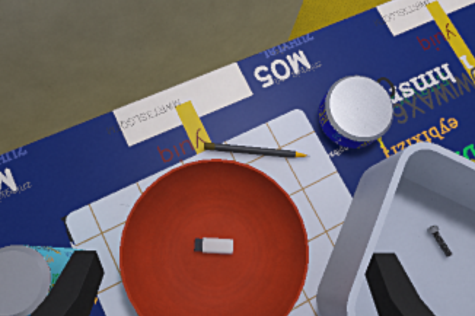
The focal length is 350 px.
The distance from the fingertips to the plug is 259 mm.
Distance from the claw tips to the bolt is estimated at 371 mm.
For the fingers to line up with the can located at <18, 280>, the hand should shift 156 mm to the left.
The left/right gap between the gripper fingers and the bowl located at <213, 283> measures 27 mm to the left.
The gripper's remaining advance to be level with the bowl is 144 mm.
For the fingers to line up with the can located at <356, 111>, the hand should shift 140 mm to the right.
